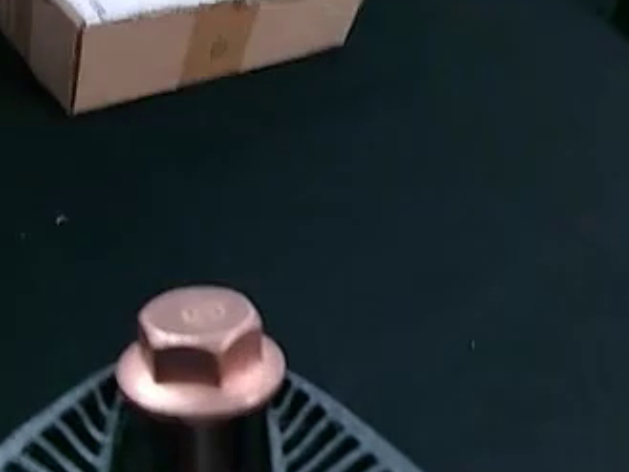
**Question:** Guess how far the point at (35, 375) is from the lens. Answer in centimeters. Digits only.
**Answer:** 29.9

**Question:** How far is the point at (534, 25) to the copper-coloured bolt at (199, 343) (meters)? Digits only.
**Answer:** 0.545

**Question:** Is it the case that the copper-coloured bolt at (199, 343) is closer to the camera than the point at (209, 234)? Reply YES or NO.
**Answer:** YES.

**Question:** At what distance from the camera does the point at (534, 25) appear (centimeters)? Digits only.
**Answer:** 59.4

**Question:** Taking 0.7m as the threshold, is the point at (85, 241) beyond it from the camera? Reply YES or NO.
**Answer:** NO.

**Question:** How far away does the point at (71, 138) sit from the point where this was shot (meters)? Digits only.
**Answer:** 0.378

